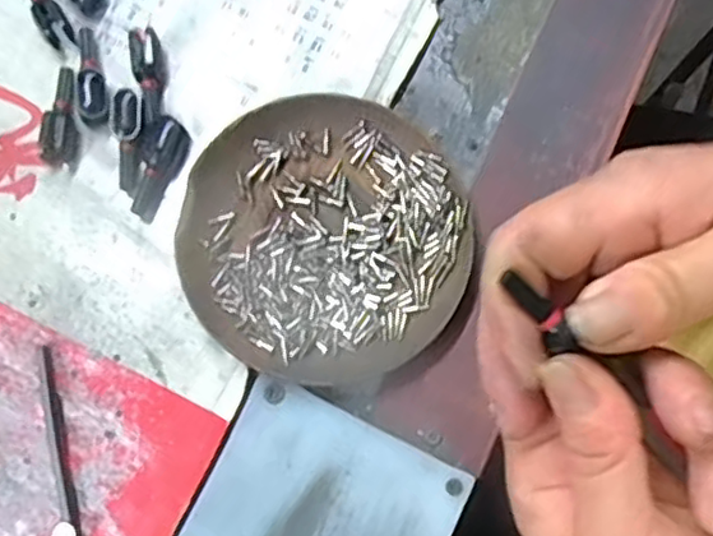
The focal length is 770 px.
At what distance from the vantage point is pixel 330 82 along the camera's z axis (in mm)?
334

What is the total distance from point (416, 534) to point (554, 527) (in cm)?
7.8

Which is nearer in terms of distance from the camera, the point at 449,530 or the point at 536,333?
the point at 536,333

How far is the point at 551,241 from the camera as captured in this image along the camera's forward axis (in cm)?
21.3

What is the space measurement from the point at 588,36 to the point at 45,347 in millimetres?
267

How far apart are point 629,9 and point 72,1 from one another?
0.808ft

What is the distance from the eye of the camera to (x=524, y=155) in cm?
32.8

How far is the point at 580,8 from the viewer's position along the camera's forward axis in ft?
1.110

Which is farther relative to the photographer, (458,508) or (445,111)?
(445,111)

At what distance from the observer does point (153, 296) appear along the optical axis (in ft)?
1.051

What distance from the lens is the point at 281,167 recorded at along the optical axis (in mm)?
320

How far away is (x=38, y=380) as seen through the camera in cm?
31.7

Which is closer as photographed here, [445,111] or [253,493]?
[253,493]

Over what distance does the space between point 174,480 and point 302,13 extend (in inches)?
8.13

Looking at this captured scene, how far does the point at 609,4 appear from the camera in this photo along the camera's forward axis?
13.29 inches

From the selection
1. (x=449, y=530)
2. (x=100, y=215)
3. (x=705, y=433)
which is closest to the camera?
(x=705, y=433)

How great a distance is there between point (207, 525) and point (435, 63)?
21.4 centimetres

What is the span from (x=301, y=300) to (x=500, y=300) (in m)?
0.112

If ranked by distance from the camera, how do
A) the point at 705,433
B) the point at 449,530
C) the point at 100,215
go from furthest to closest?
the point at 100,215 → the point at 449,530 → the point at 705,433

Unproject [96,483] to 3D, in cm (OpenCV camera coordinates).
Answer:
(-10.4, 8.6, 30.9)

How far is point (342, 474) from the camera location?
0.983 ft

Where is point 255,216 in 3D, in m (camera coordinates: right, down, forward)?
(-0.042, -0.021, 0.318)

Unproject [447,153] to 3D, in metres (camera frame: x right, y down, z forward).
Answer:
(0.039, -0.049, 0.331)
